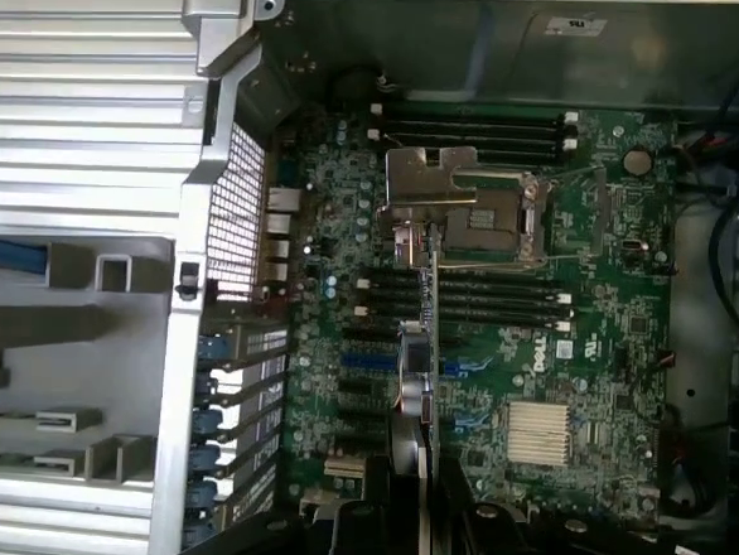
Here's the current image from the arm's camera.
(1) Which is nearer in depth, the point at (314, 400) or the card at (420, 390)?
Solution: card at (420, 390)
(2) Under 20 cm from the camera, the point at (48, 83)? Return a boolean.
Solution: false
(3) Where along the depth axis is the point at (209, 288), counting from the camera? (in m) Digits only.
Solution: 0.255
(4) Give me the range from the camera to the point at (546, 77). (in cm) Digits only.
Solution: 34.3
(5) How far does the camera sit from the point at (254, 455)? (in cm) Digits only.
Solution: 33.0
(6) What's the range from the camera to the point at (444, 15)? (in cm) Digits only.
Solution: 27.6
